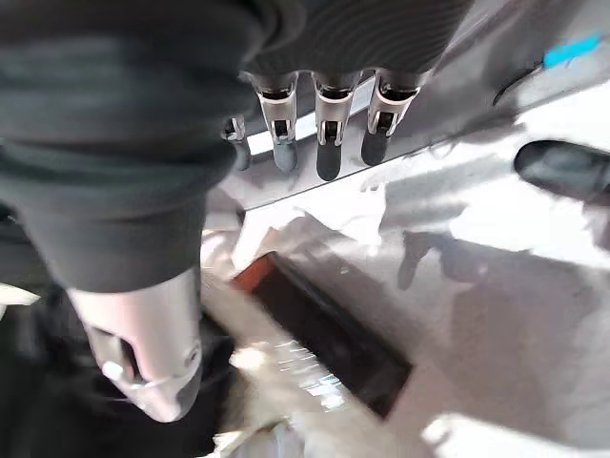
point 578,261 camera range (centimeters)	39.4
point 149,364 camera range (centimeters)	8.3
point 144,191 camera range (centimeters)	5.3
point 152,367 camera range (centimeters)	8.4
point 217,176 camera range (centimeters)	6.3
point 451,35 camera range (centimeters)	7.4
